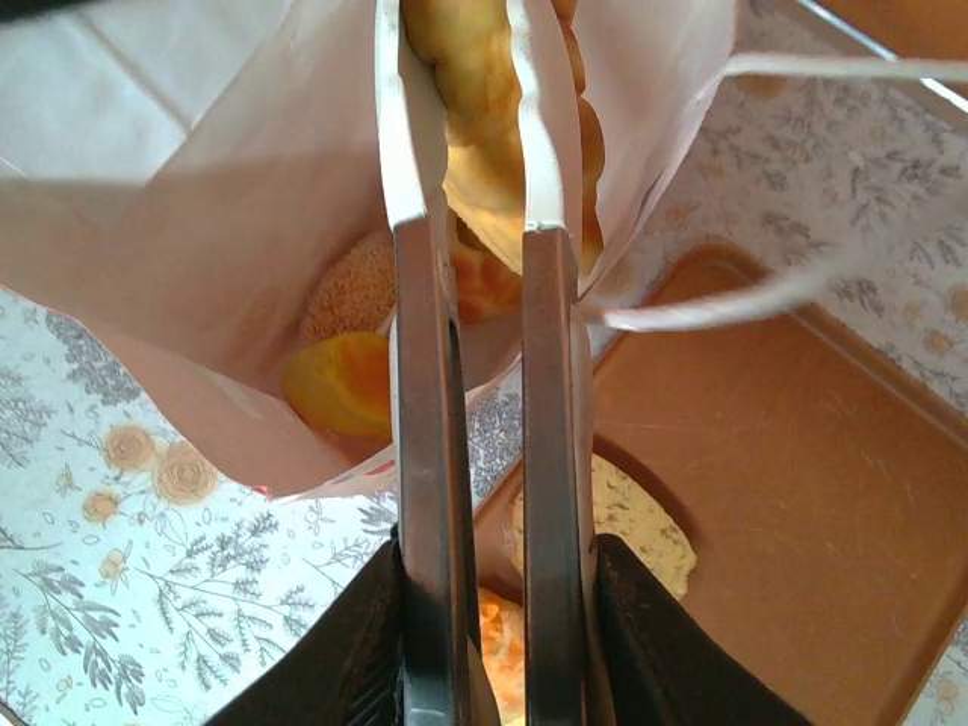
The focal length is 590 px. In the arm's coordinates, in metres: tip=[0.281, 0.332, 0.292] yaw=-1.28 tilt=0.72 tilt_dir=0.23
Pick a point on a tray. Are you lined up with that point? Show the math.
Tray: at (808, 468)
Spot straight below the gripper: (473, 532)
Error right in the image ≈ 0.216 m
Error up in the image ≈ 0.035 m
Image right, in the arm's axes = (cos(yaw), sin(yaw)) = (cos(-1.28), sin(-1.28)) = (0.287, -0.958)
Image up, in the arm's axes = (-sin(yaw), cos(yaw)) = (0.958, 0.287)
Move = error right * image right + error up * image up = 0.216 * (0.287, -0.958) + 0.035 * (0.958, 0.287) = (0.096, -0.197) m
New position = tip + move = (0.281, 0.332) + (0.096, -0.197) = (0.377, 0.135) m
Length of the move = sqrt(0.096^2 + (-0.197)^2) = 0.219 m
Lined up (within 0.02 m)? 0.219 >= 0.02, so no
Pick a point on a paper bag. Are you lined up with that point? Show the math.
Paper bag: at (189, 260)
Spot straight below the gripper: (473, 532)
Error right in the image ≈ -0.108 m
Error up in the image ≈ 0.102 m
Image right, in the arm's axes = (cos(yaw), sin(yaw)) = (cos(-1.28), sin(-1.28)) = (0.287, -0.958)
Image up, in the arm's axes = (-sin(yaw), cos(yaw)) = (0.958, 0.287)
Move = error right * image right + error up * image up = -0.108 * (0.287, -0.958) + 0.102 * (0.958, 0.287) = (0.067, 0.133) m
New position = tip + move = (0.281, 0.332) + (0.067, 0.133) = (0.348, 0.465) m
Length of the move = sqrt(0.067^2 + 0.133^2) = 0.149 m
Lined up (within 0.02 m)? 0.149 >= 0.02, so no
